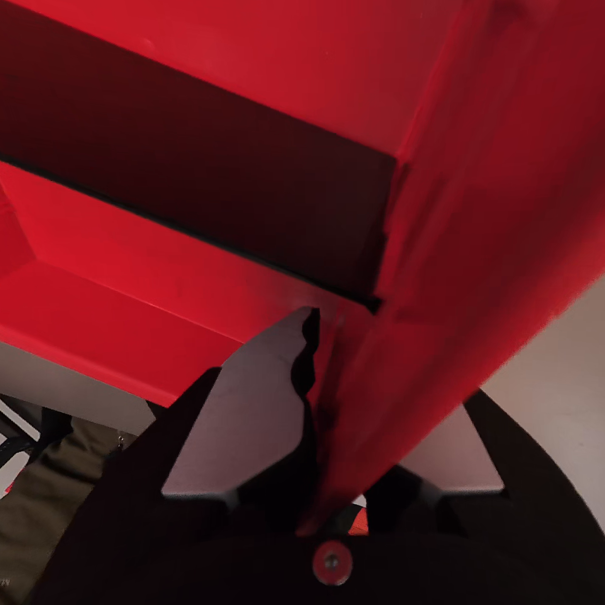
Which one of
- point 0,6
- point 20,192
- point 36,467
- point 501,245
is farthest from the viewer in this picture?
point 36,467

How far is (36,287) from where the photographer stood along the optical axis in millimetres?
211

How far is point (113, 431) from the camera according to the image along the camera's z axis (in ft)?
1.606

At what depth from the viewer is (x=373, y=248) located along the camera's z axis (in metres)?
0.085

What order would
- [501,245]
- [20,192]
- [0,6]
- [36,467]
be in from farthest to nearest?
[36,467]
[20,192]
[0,6]
[501,245]

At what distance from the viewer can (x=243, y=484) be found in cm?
6.3

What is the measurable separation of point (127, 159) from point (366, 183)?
0.063 metres

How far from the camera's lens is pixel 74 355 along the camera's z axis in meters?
0.194

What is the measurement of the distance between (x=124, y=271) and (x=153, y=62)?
0.365 feet

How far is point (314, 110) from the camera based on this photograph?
114 millimetres

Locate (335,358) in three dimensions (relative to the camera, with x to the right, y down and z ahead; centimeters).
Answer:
(1.4, 2.2, 12.3)

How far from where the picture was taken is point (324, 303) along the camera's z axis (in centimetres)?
15.9

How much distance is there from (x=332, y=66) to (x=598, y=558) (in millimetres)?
132

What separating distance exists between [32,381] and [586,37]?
506 millimetres

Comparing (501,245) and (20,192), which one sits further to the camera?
(20,192)

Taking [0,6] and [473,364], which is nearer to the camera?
[473,364]

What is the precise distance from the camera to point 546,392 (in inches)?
6.08

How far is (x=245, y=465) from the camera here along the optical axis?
67mm

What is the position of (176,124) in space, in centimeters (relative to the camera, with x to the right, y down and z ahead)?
(-3.5, -5.0, 10.5)

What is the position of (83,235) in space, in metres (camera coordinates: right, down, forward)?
(-0.112, -0.033, 0.193)

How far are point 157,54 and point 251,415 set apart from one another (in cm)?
12.1

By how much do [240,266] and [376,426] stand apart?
0.125m

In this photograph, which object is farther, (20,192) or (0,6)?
(20,192)
